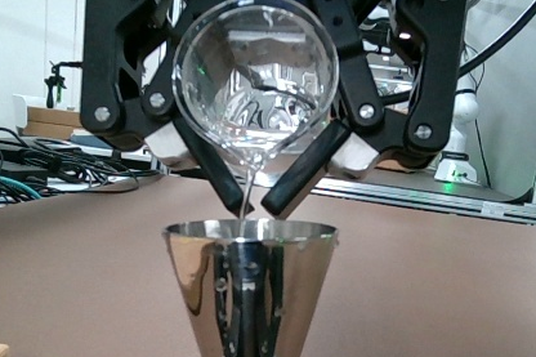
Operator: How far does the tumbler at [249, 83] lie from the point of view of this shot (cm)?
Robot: Maybe 17.9 centimeters.
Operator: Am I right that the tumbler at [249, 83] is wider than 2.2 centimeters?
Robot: yes
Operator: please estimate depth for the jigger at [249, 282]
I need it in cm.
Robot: About 11.0 centimeters.
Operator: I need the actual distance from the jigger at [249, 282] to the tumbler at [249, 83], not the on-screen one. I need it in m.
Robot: roughly 0.095 meters
